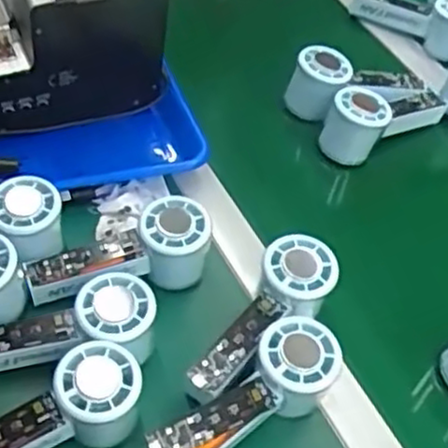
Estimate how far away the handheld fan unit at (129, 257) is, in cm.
56.8
